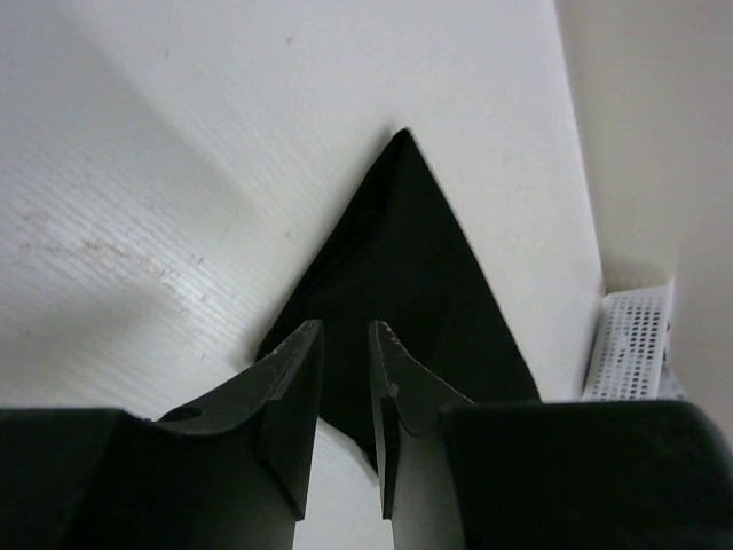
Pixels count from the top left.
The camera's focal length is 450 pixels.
Measured in 3D, the distance from the basket at x=629, y=344 to the black cloth at x=400, y=265 is 64.2 cm.
Looking through the camera, the basket at x=629, y=344 is about 74.3 cm away.
Going straight from point x=435, y=107 to point x=168, y=119 covers 19.5 cm.
The distance from the camera to point x=102, y=174 is 14.4 cm.
